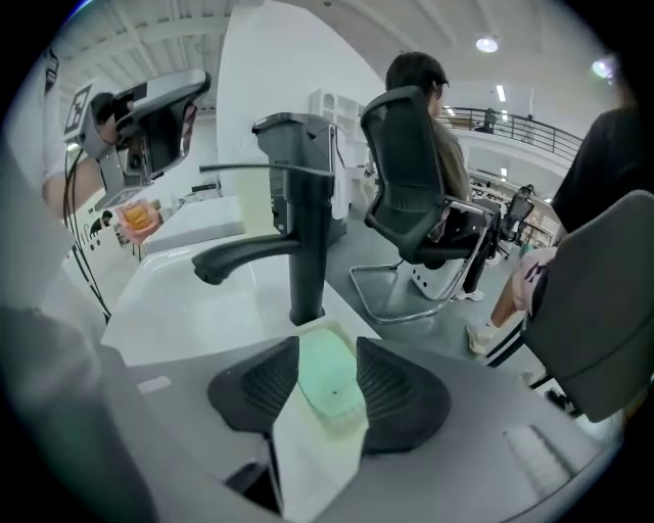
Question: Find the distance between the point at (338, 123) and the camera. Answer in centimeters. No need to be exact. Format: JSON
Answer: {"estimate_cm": 183}

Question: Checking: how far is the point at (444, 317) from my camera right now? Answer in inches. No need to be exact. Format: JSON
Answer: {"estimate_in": 30}

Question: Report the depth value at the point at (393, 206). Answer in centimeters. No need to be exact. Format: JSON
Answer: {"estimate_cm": 67}

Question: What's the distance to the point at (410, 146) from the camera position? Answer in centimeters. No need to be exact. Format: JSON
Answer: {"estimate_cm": 41}

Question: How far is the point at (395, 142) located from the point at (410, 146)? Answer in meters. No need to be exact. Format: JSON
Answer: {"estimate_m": 0.08}

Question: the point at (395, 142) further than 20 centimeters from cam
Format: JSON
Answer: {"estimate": true}

